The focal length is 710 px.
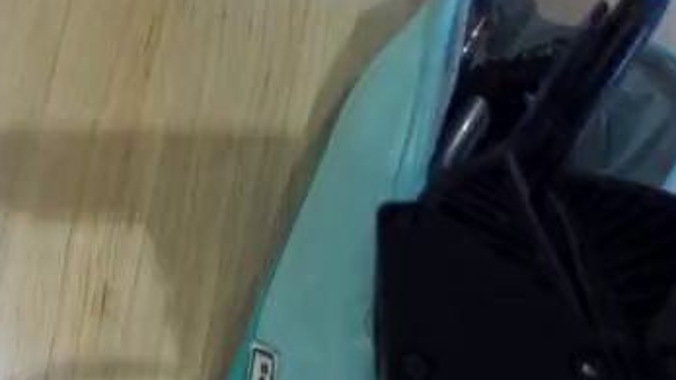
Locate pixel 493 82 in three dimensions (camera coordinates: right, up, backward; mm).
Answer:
(59, 41, -265)

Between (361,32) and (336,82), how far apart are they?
0.084 feet

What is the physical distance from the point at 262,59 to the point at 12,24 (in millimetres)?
95

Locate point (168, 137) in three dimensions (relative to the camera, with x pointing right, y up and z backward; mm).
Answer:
(-66, 21, -280)

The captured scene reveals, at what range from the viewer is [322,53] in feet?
0.98

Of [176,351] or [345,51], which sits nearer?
[176,351]

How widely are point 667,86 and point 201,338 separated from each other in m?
0.19

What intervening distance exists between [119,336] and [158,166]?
6.4cm

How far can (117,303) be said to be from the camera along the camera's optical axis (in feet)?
0.89

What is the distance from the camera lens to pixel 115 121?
0.907ft

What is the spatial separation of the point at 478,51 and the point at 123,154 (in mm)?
141

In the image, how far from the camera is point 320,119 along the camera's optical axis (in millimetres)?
296

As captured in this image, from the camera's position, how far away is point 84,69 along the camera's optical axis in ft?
0.90

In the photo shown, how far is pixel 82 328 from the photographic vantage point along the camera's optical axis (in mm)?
268

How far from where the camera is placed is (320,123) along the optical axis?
29.5 cm

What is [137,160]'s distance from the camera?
0.909 feet

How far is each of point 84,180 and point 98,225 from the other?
0.02 metres

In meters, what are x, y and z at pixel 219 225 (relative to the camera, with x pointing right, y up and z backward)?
(-0.046, -0.013, -0.283)

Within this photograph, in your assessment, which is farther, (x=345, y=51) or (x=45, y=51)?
(x=345, y=51)

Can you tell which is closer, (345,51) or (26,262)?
(26,262)

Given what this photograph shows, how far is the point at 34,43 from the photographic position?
0.27m
